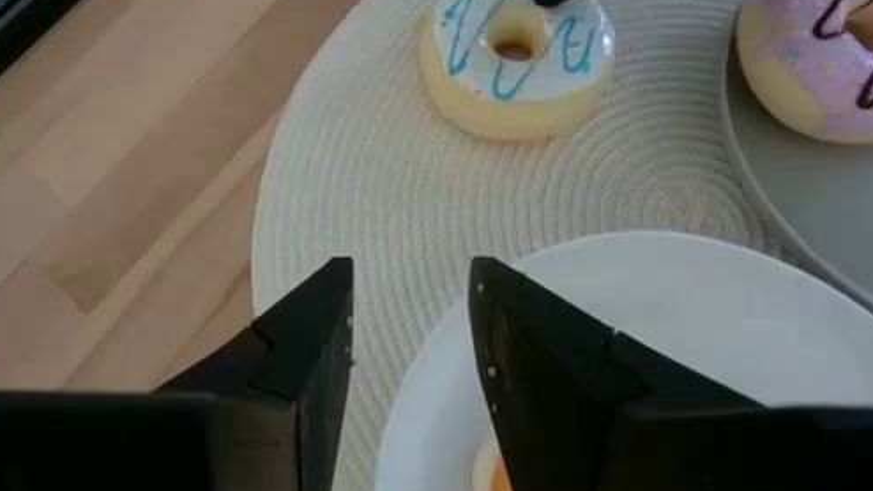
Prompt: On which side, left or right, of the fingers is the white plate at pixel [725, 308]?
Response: right

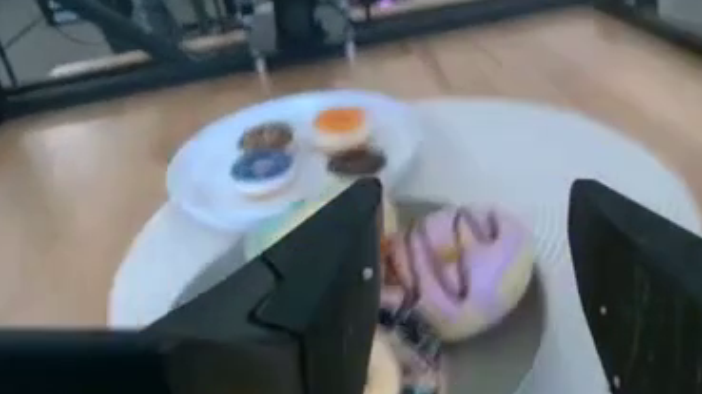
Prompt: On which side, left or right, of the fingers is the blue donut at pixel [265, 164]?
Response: left

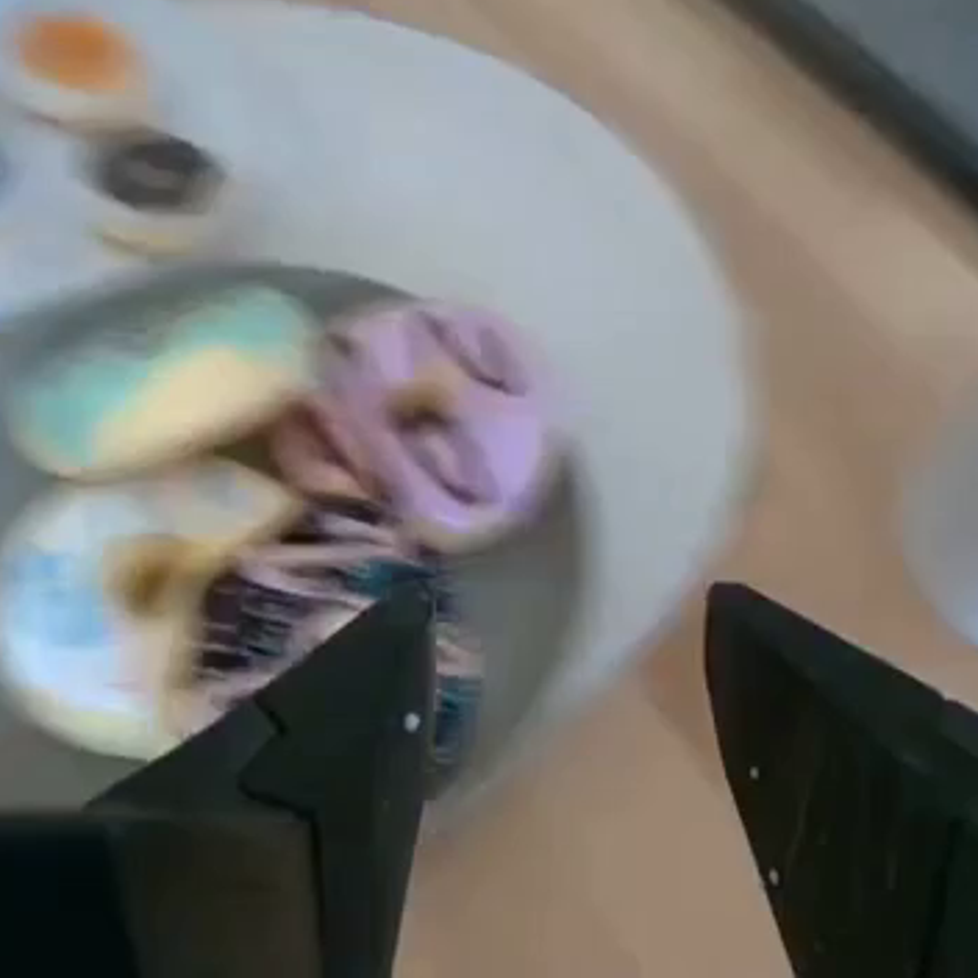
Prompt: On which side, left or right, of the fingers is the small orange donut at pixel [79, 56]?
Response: left

